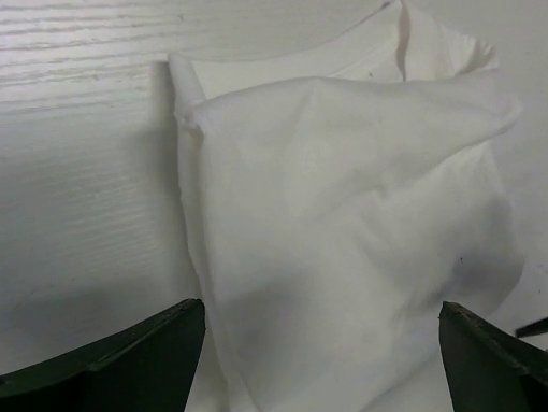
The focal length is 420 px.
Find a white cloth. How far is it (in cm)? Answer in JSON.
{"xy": [346, 207], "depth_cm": 24.6}
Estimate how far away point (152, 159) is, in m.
0.20
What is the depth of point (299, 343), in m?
0.24
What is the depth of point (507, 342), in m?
0.10
